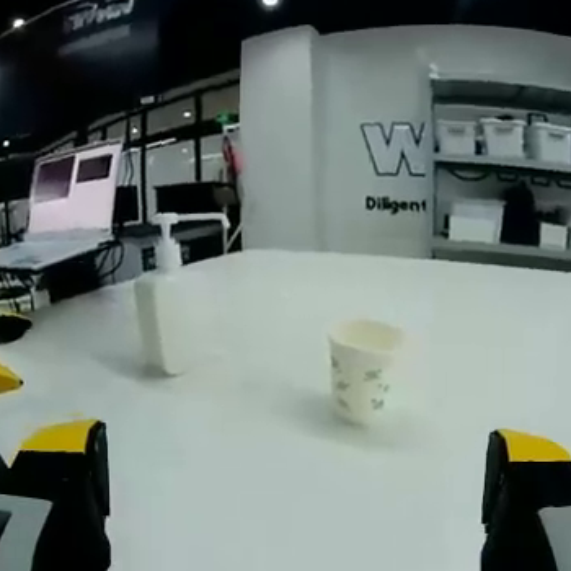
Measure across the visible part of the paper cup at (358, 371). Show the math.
True size ~ 5.1 cm
Opposite edges: (330, 371), (389, 371)
Apparent size = 389 - 330 = 59 px
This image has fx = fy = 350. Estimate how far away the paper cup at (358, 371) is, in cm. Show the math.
Distance = focal length * true size / apparent size = 350 * 5.1 / 59 = 30.3 cm
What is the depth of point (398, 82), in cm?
267.7
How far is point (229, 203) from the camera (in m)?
3.152
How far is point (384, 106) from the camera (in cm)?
279.4
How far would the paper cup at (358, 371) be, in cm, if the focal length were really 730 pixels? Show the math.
Distance = focal length * true size / apparent size = 730 * 5.1 / 59 = 63.1 cm
